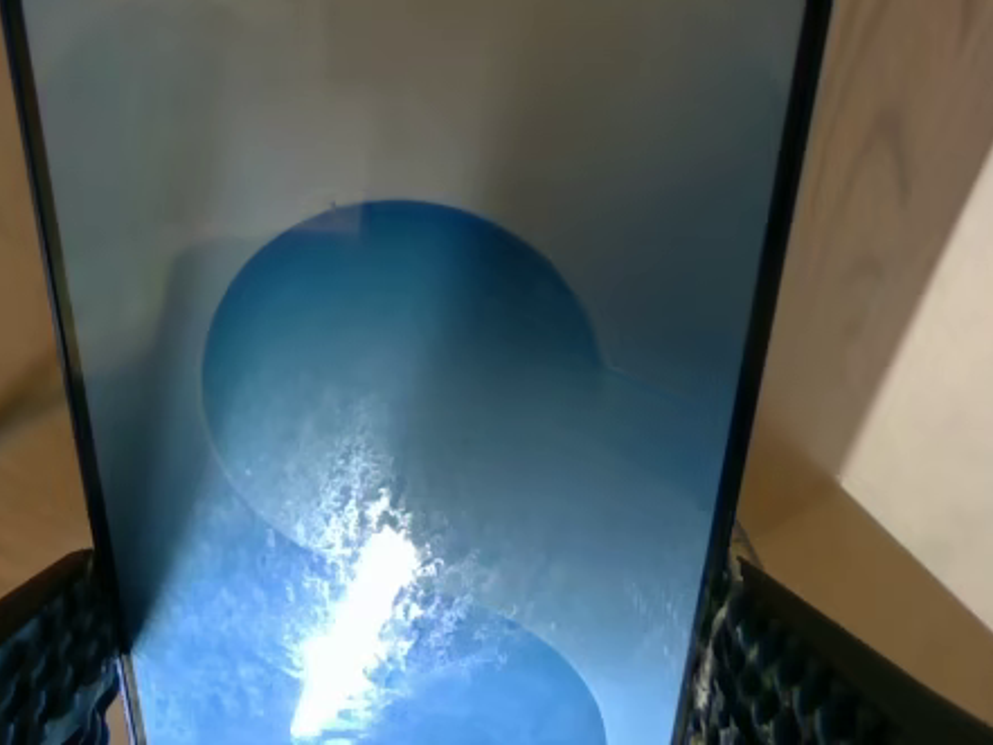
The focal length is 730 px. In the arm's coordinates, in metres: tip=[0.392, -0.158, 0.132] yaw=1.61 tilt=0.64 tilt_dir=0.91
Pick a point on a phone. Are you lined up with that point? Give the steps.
Phone: at (415, 151)
Where the gripper would land if lowered vertically: (406, 599)
Offset right in the picture: about 0.011 m
Offset up in the picture: about 0.053 m
Picture right, in the arm's axes = (cos(yaw), sin(yaw)) = (cos(1.61), sin(1.61)) = (-0.039, 0.999)
Picture up, in the arm's axes = (-sin(yaw), cos(yaw)) = (-0.999, -0.039)
Move = offset right * picture right + offset up * picture up = 0.011 * (-0.039, 0.999) + 0.053 * (-0.999, -0.039) = (-0.053, 0.009) m
Goal = tip + move = (0.392, -0.158) + (-0.053, 0.009) = (0.339, -0.149) m
Length of the move = sqrt((-0.053)^2 + 0.009^2) = 0.054 m
Lined up (within 0.02 m)? 0.054 >= 0.02, so no
